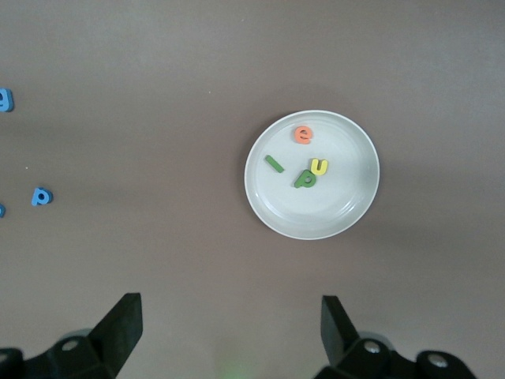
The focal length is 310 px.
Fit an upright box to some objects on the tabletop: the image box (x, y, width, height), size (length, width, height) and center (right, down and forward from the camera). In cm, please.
1. white plate: [245, 111, 135, 129], [19.4, 19.3, 2.0], [8.8, -1.8, 46.5] cm

